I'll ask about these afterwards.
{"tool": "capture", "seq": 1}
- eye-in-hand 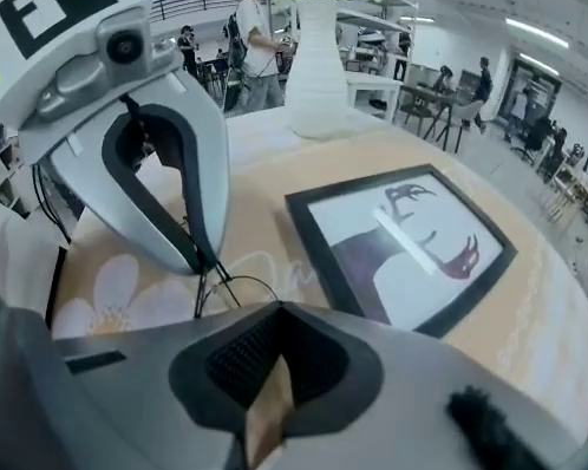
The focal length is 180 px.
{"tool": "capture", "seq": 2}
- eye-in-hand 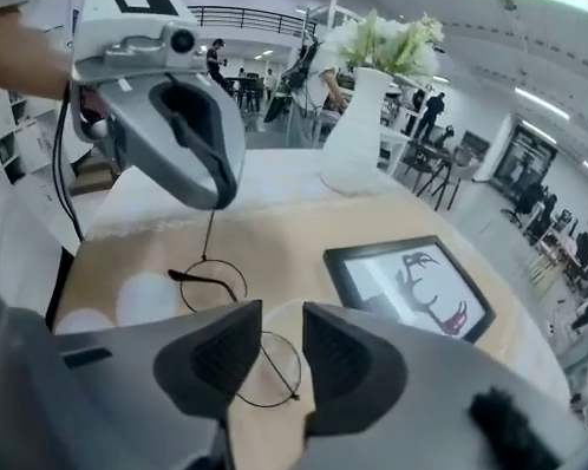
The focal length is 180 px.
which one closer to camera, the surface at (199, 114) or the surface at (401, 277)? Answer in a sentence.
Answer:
Comparing how far the surface at (199, 114) and the surface at (401, 277) are from the camera, the nearer is the surface at (199, 114).
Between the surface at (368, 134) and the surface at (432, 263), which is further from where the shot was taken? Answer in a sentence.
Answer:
For the surface at (432, 263) versus the surface at (368, 134), the deeper object is the surface at (368, 134).
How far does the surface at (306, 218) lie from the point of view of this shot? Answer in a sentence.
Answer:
In camera coordinates, the surface at (306, 218) has a depth of 24.7 centimeters.
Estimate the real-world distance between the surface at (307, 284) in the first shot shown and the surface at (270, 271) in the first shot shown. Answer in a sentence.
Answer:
The real-world distance between the surface at (307, 284) in the first shot shown and the surface at (270, 271) in the first shot shown is approximately 3.0 centimeters.
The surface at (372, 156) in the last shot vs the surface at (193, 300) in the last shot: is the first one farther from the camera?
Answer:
Yes.
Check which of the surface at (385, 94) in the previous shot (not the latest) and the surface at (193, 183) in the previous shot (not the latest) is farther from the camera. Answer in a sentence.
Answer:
Between the surface at (385, 94) in the previous shot (not the latest) and the surface at (193, 183) in the previous shot (not the latest), the more distant from the lens is the surface at (385, 94) in the previous shot (not the latest).
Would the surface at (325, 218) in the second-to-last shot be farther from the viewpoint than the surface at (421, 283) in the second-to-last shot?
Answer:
Yes.
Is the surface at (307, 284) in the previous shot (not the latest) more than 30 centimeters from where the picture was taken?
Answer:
No.
